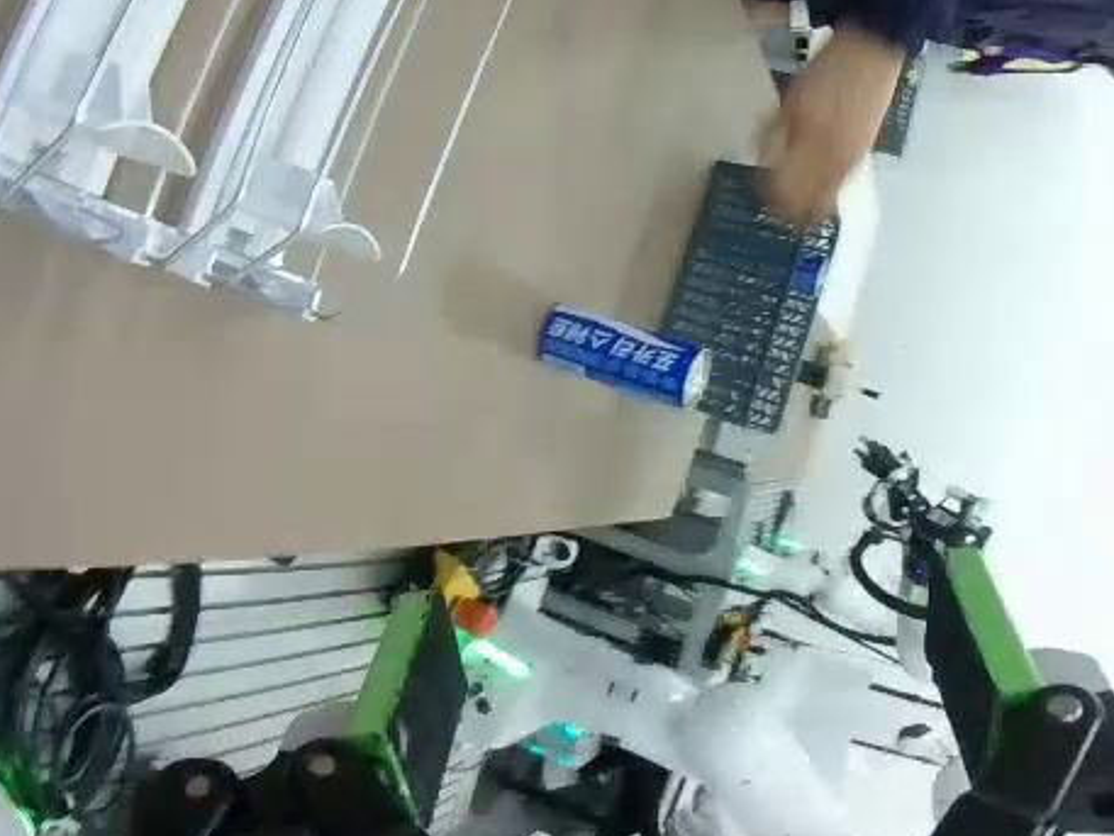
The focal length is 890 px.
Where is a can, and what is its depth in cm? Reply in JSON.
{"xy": [622, 357], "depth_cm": 70.9}
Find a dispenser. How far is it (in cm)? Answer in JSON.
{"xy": [308, 8], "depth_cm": 37.2}
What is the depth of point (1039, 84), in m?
4.528
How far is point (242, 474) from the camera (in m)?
0.424
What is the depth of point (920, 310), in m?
4.476
